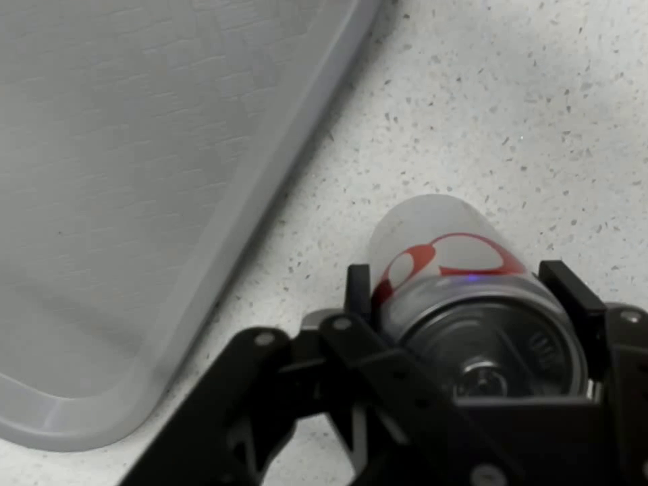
Question: Distance between the spot at pixel <451, 343> and the spot at pixel <215, 196> please
I need it in mm.
Answer: 129 mm

Question: In this picture, how far from the camera is the spot at pixel <378, 103>? I need it in mm.
Answer: 203 mm

Question: Please tell me the depth of the spot at pixel <164, 84> as seen from the camera. I need it in mm.
Answer: 206 mm

Question: What distance separates the spot at pixel <164, 84> from the spot at pixel <624, 246>? I need it in mm.
Answer: 211 mm

Question: Tell me how much more distant the spot at pixel <448, 146> is than the spot at pixel <451, 343>. I need it in mm.
Answer: 75 mm

Question: How far away from the viewer does the spot at pixel <215, 196> sit? I need it in mm.
Answer: 219 mm

